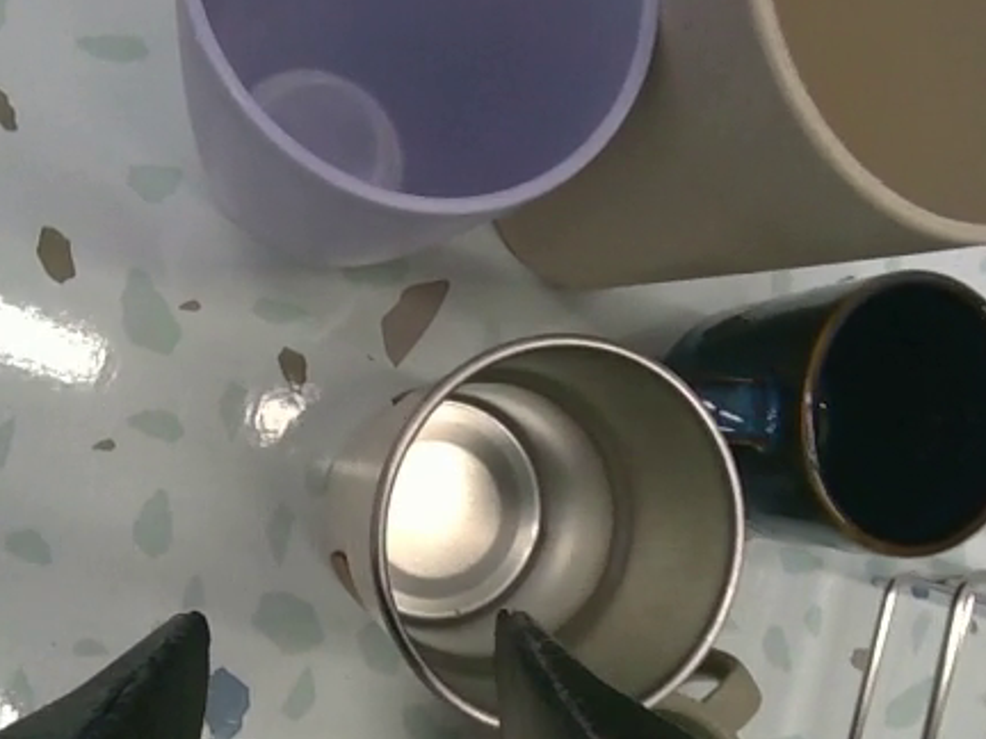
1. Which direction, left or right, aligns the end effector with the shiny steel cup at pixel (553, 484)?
right
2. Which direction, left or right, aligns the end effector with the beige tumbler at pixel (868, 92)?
right
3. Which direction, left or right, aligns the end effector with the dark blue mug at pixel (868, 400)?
right
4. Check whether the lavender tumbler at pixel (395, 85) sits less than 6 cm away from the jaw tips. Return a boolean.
false
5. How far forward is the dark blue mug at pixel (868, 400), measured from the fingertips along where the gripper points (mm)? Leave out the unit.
87
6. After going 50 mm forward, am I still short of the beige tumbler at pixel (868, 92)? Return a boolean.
true
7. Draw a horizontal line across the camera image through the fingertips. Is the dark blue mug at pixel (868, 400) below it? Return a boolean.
false
